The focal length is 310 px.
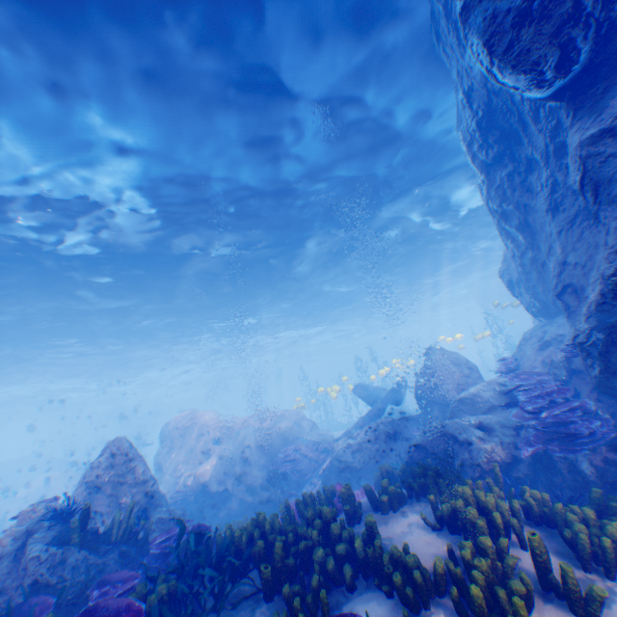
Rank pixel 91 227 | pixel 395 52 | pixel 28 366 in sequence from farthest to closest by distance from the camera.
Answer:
pixel 28 366 → pixel 91 227 → pixel 395 52

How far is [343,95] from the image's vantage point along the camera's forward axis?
9.56 metres

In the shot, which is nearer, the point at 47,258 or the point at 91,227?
the point at 91,227

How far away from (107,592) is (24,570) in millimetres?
2344

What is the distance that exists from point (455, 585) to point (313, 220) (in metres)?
14.4

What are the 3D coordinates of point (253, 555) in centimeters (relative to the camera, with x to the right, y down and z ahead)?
(-95, 422, 527)

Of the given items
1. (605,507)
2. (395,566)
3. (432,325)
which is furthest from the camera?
(432,325)

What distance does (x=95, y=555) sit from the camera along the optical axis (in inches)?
236

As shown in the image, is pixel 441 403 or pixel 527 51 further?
pixel 441 403

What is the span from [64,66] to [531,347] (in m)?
16.5

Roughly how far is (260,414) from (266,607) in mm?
15883

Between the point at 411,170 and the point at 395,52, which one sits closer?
the point at 395,52

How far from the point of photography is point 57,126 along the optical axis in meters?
8.27

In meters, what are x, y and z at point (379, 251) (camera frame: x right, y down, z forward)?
(5.01, -4.06, 21.81)

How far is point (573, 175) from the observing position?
5648 mm

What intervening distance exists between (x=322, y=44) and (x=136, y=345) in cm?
2790

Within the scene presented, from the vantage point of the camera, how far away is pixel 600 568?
414 centimetres

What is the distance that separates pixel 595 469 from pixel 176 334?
28290 mm

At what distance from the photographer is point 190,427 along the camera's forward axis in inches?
801

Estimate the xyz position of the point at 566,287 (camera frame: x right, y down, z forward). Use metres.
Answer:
(6.77, -0.54, 8.10)

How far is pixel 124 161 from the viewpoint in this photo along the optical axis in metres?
9.80

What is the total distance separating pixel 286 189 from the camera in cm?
1305

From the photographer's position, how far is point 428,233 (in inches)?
831
